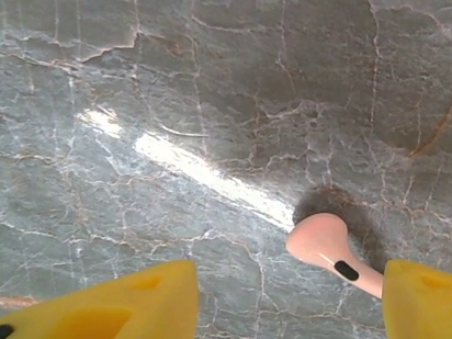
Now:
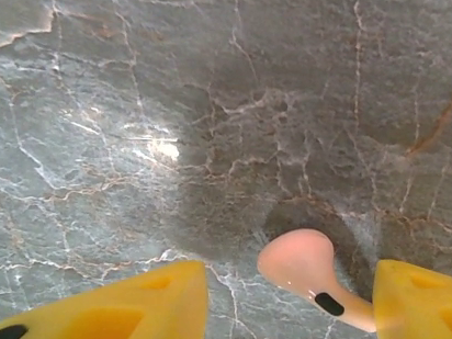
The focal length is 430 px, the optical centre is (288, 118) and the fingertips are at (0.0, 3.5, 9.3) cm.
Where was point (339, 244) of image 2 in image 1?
[353, 228]
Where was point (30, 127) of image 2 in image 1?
[106, 123]
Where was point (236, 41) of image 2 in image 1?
[280, 61]
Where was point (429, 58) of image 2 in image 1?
[430, 81]
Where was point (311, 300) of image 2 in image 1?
[329, 270]
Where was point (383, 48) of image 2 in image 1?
[395, 72]
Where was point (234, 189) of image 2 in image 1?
[269, 179]
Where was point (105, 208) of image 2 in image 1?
[161, 193]
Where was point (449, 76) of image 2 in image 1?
[445, 95]
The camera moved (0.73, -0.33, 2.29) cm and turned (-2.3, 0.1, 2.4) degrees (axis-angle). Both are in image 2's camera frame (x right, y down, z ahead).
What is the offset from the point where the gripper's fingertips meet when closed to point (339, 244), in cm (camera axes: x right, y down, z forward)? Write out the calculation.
In image 1: (353, 228)
Lens distortion: small
Corrected for the turn = (353, 228) rotated by (2.3, -0.1, -2.4) degrees = (356, 207)
Shift in y = 207 - 244 = -37 px
Pixels from centre = 207 - 118 = 89 px
Depth = (focal length · move down - pixels from centre · move ahead) / shift = (430 · (-0.33) - 89 · 2.29) / (-37) = (-141.9 - 203.81) / (-37) = -345.71 / (-37) = 9.3 cm
Right of the camera = (x - centre x) · depth / focal length = (339 - 288) · 9.3 / 430 = 1.1 cm
Down from the camera = (y - centre y) · depth / focal length = (244 - 118) · 9.3 / 430 = 2.7 cm
From the fingertips = (right, down, depth) - fingertips = (1.1, 2.7, 9.3) - (0.0, 3.5, 9.3) = (1.1, -0.8, 0.0) cm
Would the fingertips close on that exact spot? yes
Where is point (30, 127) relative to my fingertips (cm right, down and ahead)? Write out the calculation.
In image 1: (106, 123)
Lens distortion: small
Corrected for the turn = (106, 123) rotated by (2.3, -0.1, -2.4) degrees = (105, 113)
Shift in x = 105 - 30 = 75 px
Pixels from centre = 105 - 288 = -183 px
Depth = (focal length · move right - pixels from centre · move ahead) / shift = (430 · 0.73 - (-183) · 2.29) / 75 = (313.9 - (-419.07)) / 75 = 732.97 / 75 = 9.8 cm
Right of the camera = (x - centre x) · depth / focal length = (30 - 288) · 9.8 / 430 = -5.9 cm
Down from the camera = (y - centre y) · depth / focal length = (127 - 118) · 9.8 / 430 = 0.2 cm
From the fingertips = (right, down, depth) - fingertips = (-5.9, 0.2, 9.8) - (0.0, 3.5, 9.3) = (-5.9, -3.3, 0.5) cm
Would the fingertips close on that exact spot? no
